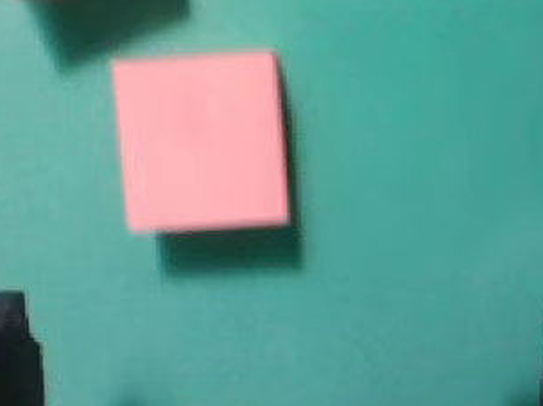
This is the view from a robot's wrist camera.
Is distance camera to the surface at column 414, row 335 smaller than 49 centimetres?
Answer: Yes.
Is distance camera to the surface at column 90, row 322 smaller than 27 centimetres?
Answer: Yes.
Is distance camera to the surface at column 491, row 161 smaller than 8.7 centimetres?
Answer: No.
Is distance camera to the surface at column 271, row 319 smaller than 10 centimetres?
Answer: No.
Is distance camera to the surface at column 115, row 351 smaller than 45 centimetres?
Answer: Yes.
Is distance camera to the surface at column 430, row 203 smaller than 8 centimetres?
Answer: No.
